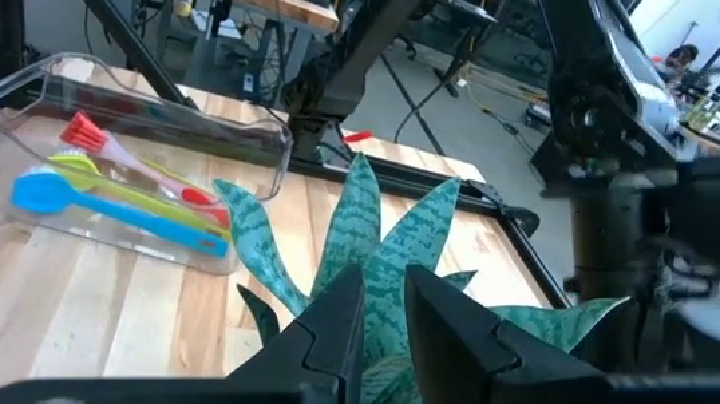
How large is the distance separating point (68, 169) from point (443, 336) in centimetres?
43.7

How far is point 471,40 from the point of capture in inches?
190.98

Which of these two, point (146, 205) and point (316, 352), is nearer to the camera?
point (316, 352)

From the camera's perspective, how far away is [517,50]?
17.393ft

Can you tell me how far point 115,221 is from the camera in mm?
424

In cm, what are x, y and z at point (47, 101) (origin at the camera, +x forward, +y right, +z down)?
(49.8, -36.4, -11.8)

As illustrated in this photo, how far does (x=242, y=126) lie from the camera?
60.6 cm

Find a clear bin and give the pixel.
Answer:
[127, 177]

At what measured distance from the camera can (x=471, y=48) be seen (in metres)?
4.897

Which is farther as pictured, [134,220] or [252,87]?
[252,87]

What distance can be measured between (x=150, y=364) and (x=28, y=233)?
17.6cm

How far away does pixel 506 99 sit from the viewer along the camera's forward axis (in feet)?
16.929

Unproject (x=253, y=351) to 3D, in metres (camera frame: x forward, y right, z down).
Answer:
(0.380, -0.095, 0.132)

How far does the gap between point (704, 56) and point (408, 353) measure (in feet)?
15.167

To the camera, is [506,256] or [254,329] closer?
[254,329]

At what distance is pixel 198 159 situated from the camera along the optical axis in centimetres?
57.3

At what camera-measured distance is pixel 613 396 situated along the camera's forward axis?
0.035 m

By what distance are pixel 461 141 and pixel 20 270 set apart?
3434 mm
